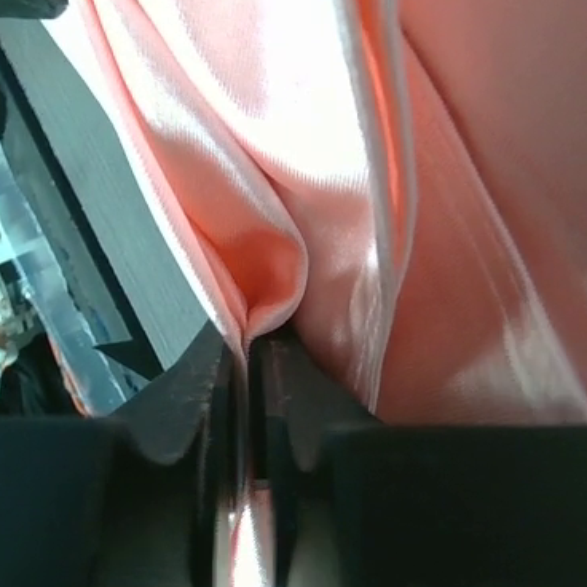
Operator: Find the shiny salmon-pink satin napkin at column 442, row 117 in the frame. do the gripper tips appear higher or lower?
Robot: lower
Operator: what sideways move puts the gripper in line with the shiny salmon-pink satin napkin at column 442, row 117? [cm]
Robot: right 2.5 centimeters
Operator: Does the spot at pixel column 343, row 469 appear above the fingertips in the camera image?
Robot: no
